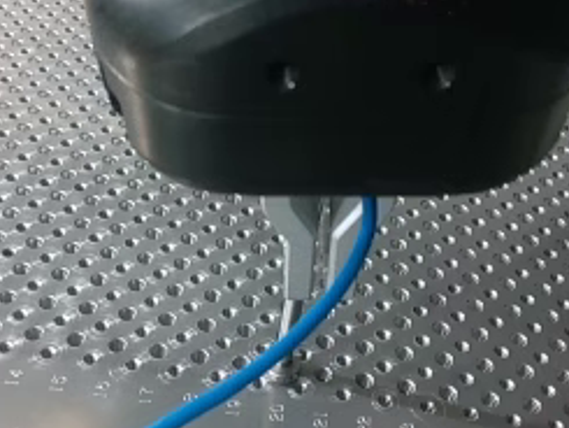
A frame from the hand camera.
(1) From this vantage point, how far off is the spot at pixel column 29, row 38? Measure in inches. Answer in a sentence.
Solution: Along the camera's viewing axis, the spot at pixel column 29, row 38 is 21.0 in out.
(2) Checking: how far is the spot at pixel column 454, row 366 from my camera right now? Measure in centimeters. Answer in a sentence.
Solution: The spot at pixel column 454, row 366 has a depth from the camera of 34.8 cm.
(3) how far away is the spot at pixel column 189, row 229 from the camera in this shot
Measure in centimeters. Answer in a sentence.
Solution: The distance between the lens and the spot at pixel column 189, row 229 is 40.0 cm.
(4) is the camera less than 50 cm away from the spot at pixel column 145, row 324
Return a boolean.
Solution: True
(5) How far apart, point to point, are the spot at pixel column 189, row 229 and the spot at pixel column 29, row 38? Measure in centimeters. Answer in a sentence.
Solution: The Euclidean distance from the spot at pixel column 189, row 229 to the spot at pixel column 29, row 38 measures 23.7 cm.
